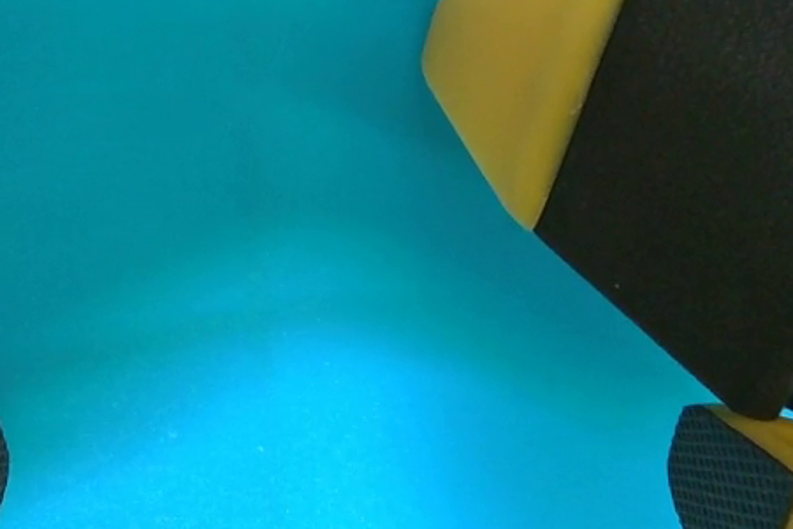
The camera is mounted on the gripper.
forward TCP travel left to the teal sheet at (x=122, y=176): 26 mm
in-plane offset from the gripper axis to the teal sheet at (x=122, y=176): 33 mm left, 26 mm up
